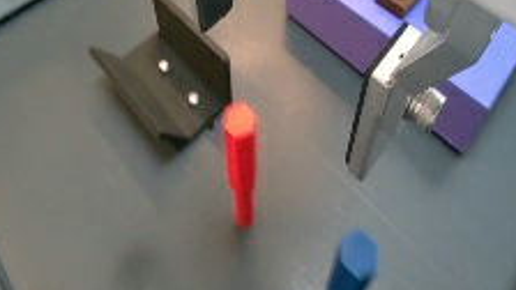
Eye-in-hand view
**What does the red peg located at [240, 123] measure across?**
approx. 0.018m

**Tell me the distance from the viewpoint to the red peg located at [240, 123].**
approx. 0.236m

